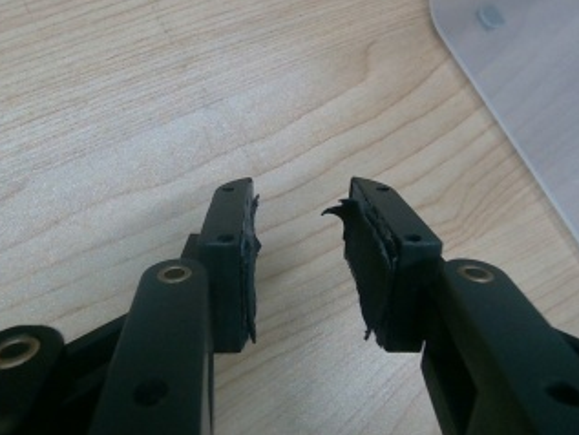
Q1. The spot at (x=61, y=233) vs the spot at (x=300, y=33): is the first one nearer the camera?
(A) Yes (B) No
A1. (A) Yes

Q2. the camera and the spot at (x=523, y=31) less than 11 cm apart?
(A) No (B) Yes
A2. (A) No

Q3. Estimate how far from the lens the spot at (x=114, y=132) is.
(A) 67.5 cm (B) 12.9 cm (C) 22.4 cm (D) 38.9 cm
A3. (B) 12.9 cm

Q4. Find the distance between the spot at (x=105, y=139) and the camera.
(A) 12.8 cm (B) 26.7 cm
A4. (A) 12.8 cm

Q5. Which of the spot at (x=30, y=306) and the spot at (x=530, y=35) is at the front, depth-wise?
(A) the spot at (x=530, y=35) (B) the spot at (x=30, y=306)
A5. (B) the spot at (x=30, y=306)

